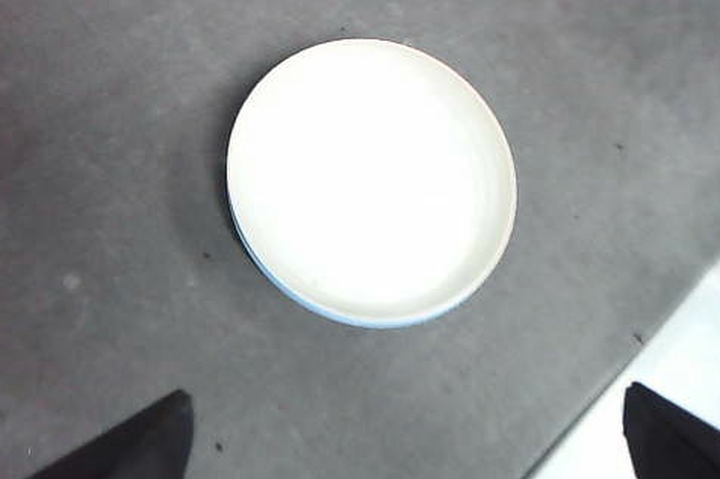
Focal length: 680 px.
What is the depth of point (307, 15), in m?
0.524
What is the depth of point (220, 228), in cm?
45.8
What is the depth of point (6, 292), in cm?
40.8
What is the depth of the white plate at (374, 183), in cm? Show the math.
Real size ≈ 20.6 cm
Opposite edges: (227, 183), (515, 183)
Size in the image = 515 - 227 = 288 px
Distance from the camera = focal length * real size / size in the image = 680 * 20.6 / 288 = 48.6 cm
